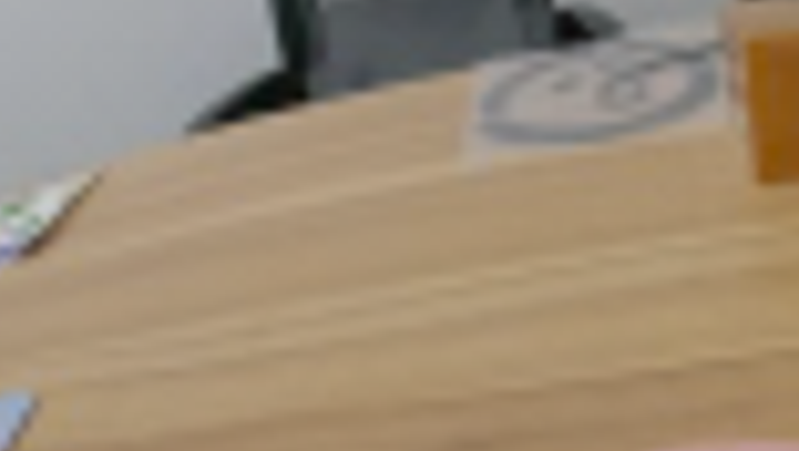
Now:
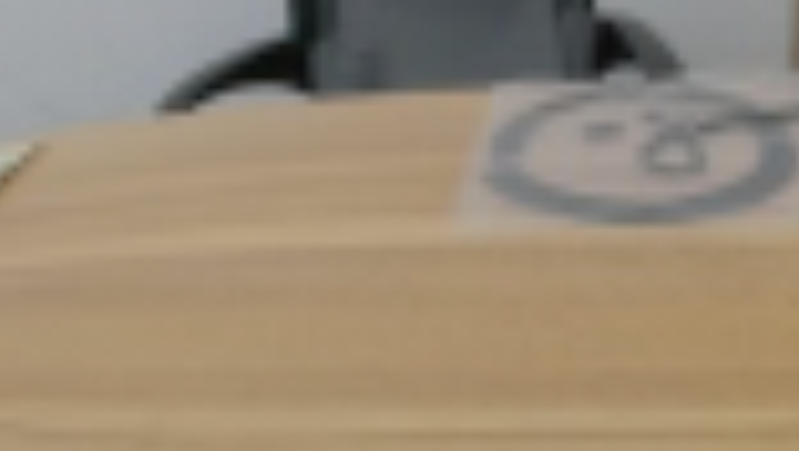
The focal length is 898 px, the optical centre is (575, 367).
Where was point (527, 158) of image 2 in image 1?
[510, 112]
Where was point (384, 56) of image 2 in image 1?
[372, 68]
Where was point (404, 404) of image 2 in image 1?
[446, 273]
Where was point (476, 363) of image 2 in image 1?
[493, 241]
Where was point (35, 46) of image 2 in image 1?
[37, 117]
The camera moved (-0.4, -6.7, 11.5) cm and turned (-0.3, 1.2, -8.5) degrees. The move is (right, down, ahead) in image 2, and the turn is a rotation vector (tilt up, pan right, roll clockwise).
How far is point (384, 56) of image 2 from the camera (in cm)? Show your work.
In image 1: (372, 68)
Lens distortion: too large to triangulate
Depth ≈ 100.9 cm
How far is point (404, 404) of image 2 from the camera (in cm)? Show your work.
In image 1: (446, 273)
Lens distortion: small
Corrected for the turn = (446, 273) rotated by (0.3, -1.2, 8.5) degrees = (442, 248)
Shift in y = 248 - 404 = -156 px
Pixels from centre = 248 - 367 = -119 px
Depth = (focal length · move down - pixels from centre · move ahead) / shift = (898 · (-6.7) - (-119) · 11.5) / (-156) = (-6016.6 - (-1368.5)) / (-156) = -4648.1 / (-156) = 29.8 cm
